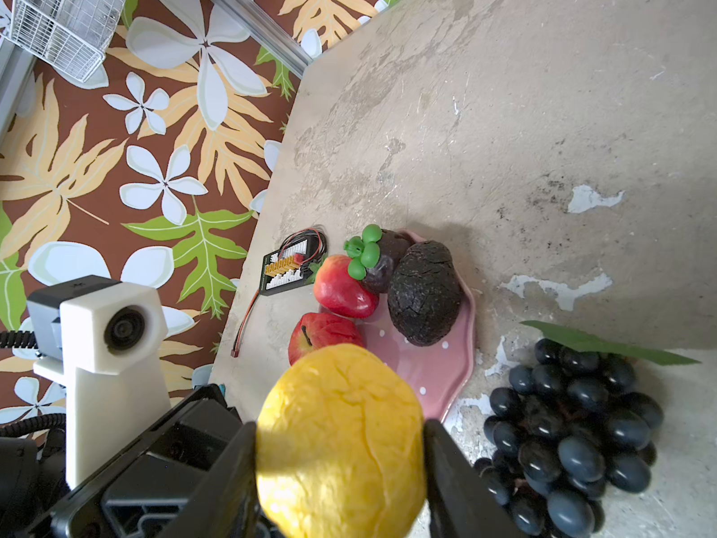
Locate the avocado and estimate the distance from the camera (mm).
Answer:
(423, 293), 234 mm

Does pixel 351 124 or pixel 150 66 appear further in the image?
pixel 150 66

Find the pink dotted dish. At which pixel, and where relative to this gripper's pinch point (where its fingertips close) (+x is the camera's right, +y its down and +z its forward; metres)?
[434, 368], offset (0.072, 0.030, 0.176)

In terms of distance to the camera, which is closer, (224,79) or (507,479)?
(507,479)

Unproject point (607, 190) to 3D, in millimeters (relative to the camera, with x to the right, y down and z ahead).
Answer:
(176, -52, 229)

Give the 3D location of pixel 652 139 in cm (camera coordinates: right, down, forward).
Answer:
(19.7, -8.2, 22.0)

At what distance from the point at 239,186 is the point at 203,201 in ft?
0.282

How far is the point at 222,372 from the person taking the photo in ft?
1.854

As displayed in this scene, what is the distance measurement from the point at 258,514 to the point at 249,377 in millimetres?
432

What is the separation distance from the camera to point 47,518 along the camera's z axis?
110 mm

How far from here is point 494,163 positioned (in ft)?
0.966

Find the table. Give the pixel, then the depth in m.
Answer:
(559,140), 0.261 m

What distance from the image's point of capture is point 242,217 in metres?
0.662

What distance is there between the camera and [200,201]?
1.956ft

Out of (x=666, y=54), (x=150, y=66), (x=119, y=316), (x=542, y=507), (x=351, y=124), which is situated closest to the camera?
(x=119, y=316)

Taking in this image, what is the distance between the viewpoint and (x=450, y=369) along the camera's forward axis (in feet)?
0.854

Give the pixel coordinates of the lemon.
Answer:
(339, 418)

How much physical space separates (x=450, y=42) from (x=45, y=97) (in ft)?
1.949

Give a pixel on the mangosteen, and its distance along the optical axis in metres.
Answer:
(384, 262), 0.276 metres

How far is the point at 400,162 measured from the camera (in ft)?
1.250

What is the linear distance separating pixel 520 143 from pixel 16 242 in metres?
0.686

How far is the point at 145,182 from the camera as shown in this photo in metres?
0.527
